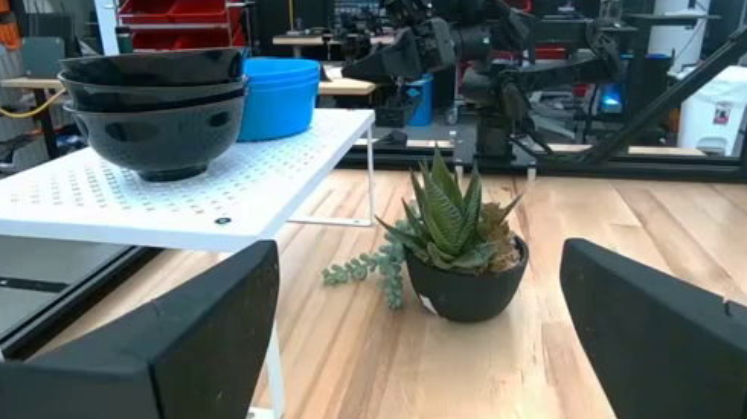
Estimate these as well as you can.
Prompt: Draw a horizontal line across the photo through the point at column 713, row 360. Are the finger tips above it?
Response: yes

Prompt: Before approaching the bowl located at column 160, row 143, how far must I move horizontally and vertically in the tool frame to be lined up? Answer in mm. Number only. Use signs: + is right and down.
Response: [-147, 27]

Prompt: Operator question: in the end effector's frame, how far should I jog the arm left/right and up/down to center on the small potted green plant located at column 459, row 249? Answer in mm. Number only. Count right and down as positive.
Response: [49, 121]

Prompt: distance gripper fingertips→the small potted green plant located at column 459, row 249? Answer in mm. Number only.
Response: 271

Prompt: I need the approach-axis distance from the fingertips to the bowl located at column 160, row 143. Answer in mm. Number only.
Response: 197

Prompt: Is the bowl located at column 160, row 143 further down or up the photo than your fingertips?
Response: up

